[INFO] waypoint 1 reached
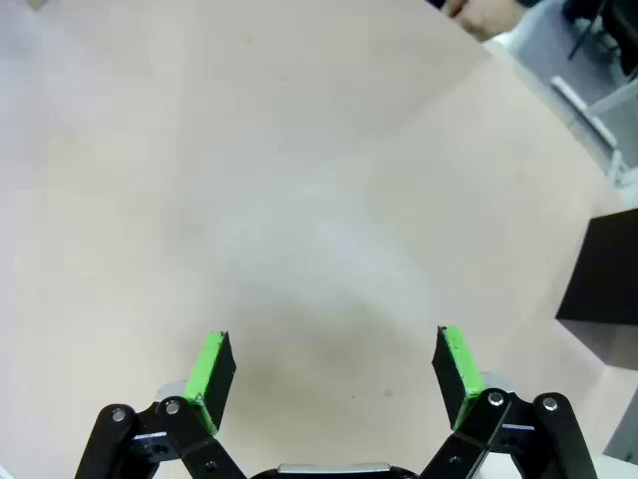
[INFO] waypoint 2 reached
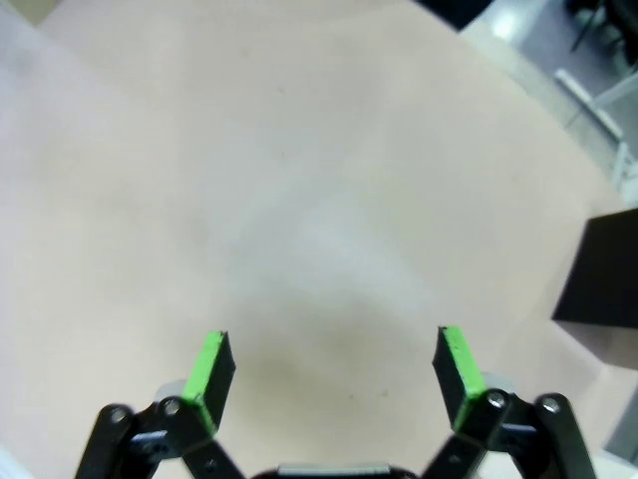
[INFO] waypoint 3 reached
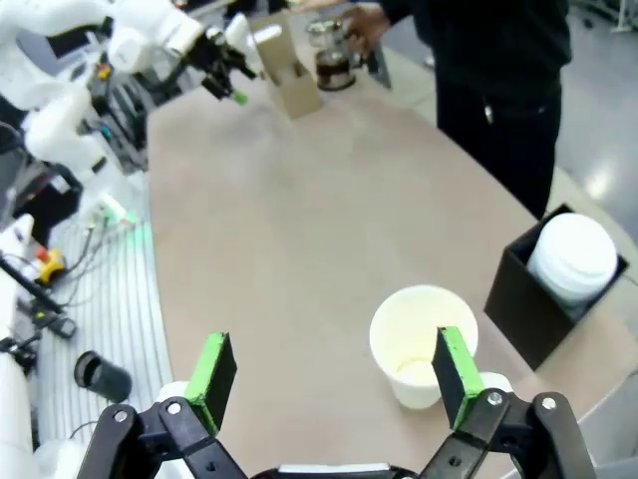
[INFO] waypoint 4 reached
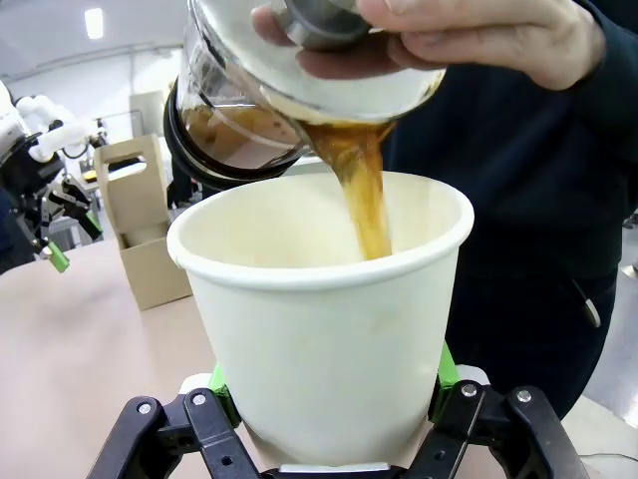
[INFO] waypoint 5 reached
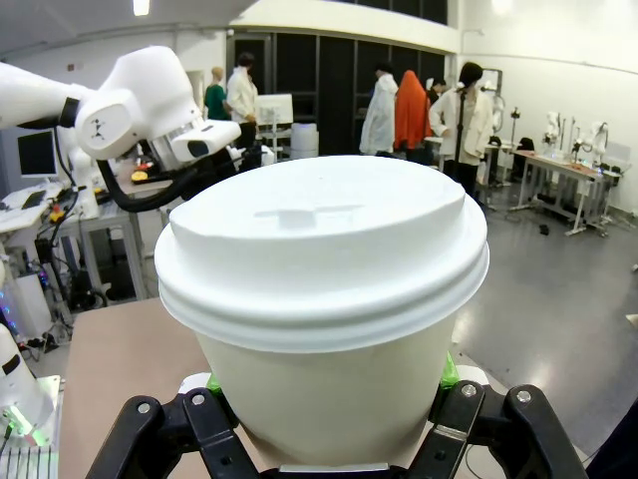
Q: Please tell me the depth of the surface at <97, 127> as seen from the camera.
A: About 375 mm.
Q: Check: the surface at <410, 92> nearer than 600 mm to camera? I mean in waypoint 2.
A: Yes.
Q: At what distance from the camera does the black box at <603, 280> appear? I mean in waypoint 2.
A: It's roughly 236 mm from the lens.
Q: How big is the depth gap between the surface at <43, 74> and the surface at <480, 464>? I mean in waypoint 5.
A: About 3599 mm.
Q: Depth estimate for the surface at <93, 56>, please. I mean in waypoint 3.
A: Maybe 2273 mm.
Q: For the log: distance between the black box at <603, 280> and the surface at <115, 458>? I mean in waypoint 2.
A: It comes to 333 mm.
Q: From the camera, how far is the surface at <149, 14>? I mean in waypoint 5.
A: It's 3956 mm away.
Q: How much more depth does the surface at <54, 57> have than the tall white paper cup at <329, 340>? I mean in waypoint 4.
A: About 3825 mm.
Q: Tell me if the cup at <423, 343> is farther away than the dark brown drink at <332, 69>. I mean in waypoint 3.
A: No.
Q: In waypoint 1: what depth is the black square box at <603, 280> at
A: The depth is 237 mm.
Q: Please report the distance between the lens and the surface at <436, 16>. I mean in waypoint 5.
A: 6107 mm, roughly.
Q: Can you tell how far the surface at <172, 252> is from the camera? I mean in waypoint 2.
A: The depth is 256 mm.
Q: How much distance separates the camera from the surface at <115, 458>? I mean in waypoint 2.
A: Its depth is about 68 mm.
